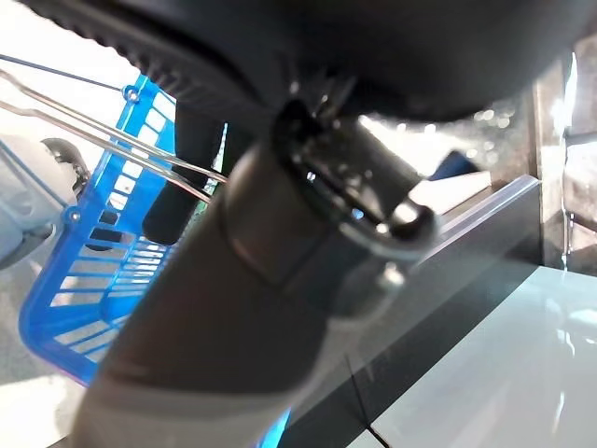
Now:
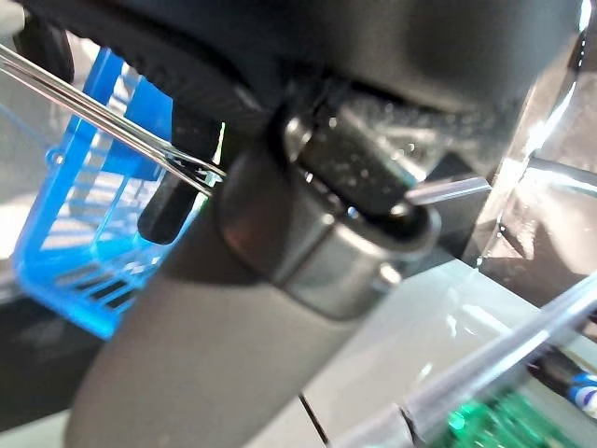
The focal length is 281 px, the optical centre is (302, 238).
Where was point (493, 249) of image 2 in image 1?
[574, 241]
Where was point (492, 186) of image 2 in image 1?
[540, 179]
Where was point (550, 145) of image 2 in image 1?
[580, 117]
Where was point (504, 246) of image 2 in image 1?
[583, 234]
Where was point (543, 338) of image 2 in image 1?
out of view
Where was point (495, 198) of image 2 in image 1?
[549, 188]
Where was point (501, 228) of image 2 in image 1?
[570, 216]
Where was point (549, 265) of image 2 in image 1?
out of view
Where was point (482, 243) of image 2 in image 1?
[558, 238]
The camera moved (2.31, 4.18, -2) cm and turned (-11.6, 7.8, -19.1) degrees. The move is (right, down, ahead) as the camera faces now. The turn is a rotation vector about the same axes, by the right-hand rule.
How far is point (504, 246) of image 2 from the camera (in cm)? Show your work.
In image 1: (583, 234)
Lens distortion: small
Corrected for the turn = (583, 234) rotated by (11.6, -7.8, 19.1) degrees = (511, 257)
Parallax in y = 257 - 246 = 11 px
Pixels from centre = 257 - 238 = 19 px
Depth = (focal length * move down - pixels from centre * move ahead) / parallax = (281 * 4.18 - 19 * (-2)) / 11 = (1174.58 - (-38)) / 11 = 1212.58 / 11 = 110.2 cm
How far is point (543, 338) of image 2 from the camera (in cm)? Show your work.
In image 1: out of view, so can't triangulate
Depth ≈ 44.2 cm
